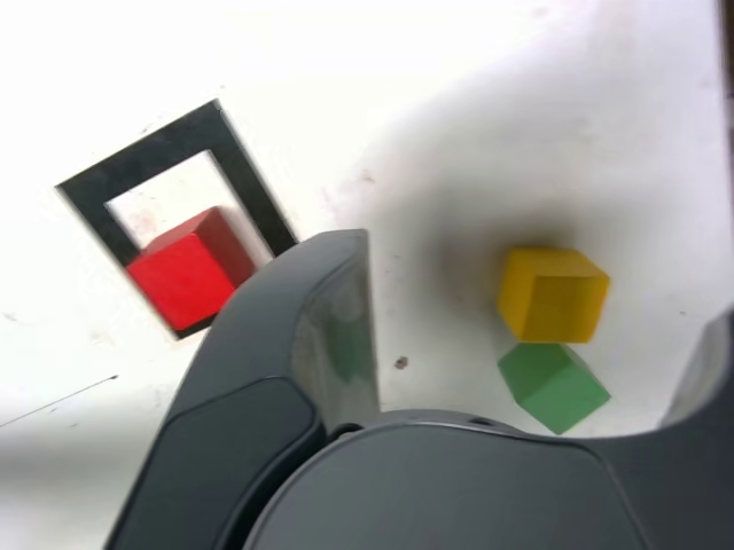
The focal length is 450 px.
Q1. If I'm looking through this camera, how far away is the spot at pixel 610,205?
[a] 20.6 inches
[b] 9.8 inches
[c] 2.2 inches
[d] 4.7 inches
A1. [b]

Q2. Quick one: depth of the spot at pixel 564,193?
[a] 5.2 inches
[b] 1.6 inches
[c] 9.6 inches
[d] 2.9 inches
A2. [c]

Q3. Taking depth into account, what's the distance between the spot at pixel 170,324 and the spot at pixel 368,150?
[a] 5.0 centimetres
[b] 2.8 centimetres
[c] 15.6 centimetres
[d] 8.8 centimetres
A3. [c]

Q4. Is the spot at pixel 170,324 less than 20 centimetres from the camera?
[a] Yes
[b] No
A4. [b]

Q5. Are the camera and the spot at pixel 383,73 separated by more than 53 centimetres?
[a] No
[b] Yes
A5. [a]

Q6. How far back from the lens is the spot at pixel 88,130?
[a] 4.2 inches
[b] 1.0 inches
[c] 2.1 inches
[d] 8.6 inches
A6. [d]

